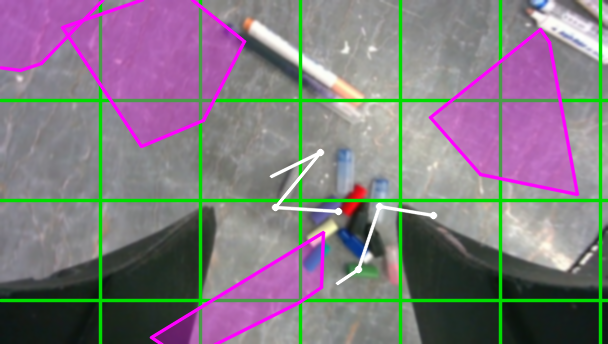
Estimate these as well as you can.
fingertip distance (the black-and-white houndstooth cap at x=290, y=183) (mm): 146
